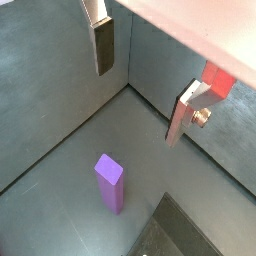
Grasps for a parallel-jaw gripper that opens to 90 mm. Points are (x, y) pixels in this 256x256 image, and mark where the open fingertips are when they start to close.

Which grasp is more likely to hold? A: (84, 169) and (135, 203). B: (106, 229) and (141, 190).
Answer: A

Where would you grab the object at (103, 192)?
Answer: [[97, 207], [121, 159]]

